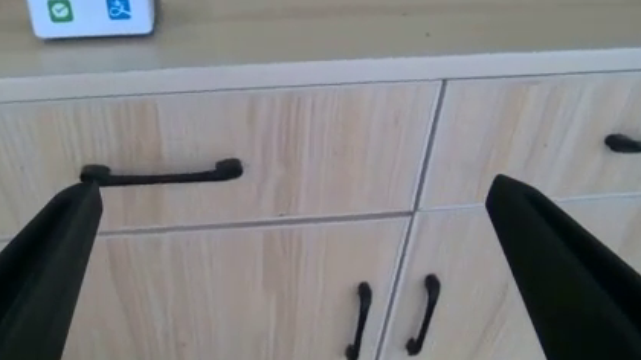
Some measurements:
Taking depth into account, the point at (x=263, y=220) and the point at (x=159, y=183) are 11.3 centimeters apart.
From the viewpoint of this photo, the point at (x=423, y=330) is 59.7 centimeters away.
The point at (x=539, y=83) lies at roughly 45.5 centimeters from the camera.
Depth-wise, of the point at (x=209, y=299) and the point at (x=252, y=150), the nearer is the point at (x=252, y=150).
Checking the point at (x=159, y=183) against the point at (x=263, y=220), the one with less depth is the point at (x=159, y=183).
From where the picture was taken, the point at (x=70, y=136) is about 37.6 centimeters away.
